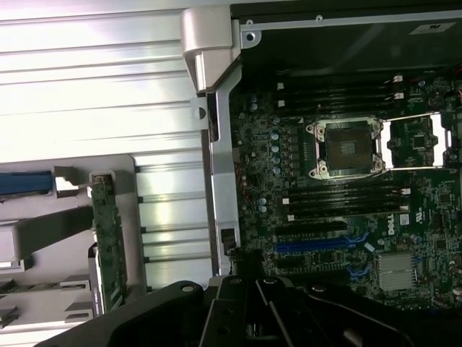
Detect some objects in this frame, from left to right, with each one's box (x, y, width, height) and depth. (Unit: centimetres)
1. blue plastic part: [0, 171, 53, 25], 30.6 cm
2. green computer motherboard: [90, 174, 37, 141], 30.1 cm
3. green computer motherboard: [230, 72, 232, 237], 35.3 cm
4. blue plastic part: [274, 232, 95, 21], 34.8 cm
5. blue plastic part: [346, 264, 26, 16], 34.5 cm

